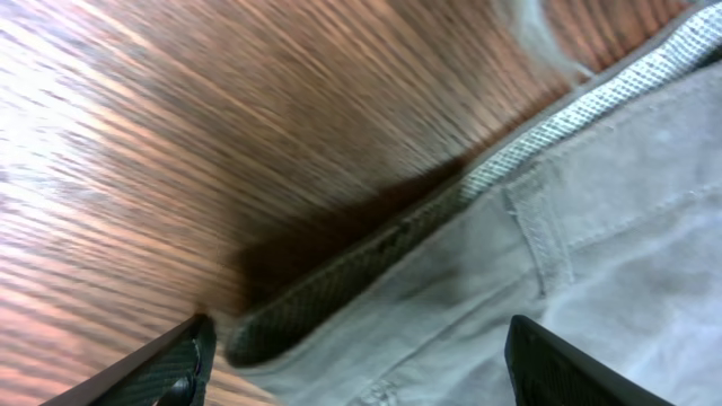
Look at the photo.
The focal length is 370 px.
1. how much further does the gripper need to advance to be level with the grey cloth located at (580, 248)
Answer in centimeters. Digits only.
3.8
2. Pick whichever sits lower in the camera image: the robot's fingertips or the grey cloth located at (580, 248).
the robot's fingertips
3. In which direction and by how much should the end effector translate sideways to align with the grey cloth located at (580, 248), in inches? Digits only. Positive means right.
3.1
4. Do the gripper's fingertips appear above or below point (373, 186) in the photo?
below
